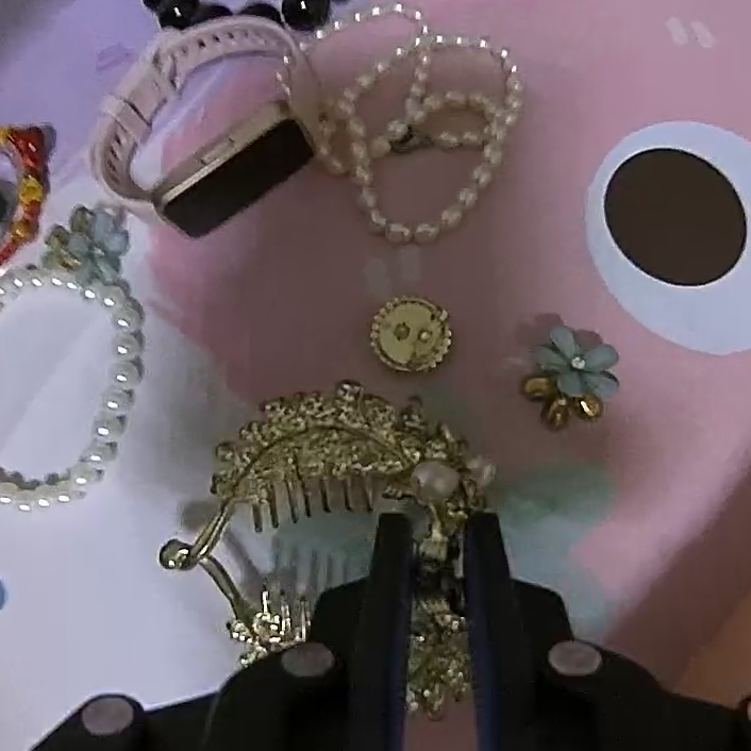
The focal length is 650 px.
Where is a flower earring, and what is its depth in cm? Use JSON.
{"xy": [571, 376], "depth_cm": 15.2}
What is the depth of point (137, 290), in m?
0.168
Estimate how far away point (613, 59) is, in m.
0.177
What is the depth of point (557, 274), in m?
0.163
